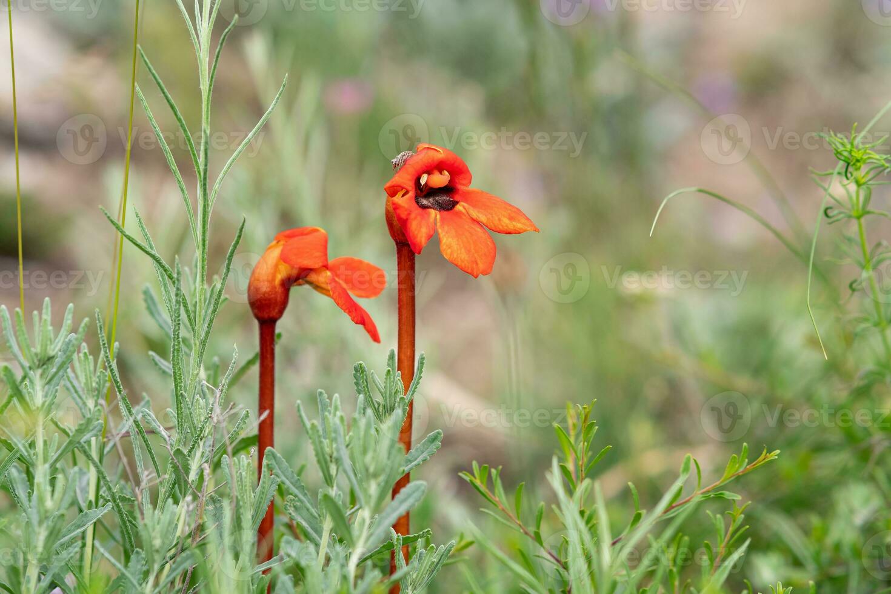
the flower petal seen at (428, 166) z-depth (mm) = 305
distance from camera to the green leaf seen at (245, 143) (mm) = 288
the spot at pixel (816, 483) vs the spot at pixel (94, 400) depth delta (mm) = 161
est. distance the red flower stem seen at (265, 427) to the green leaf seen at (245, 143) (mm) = 79
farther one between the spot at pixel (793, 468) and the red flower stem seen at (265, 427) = spot at pixel (793, 468)
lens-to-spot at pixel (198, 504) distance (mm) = 288
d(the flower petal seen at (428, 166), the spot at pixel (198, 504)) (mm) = 108
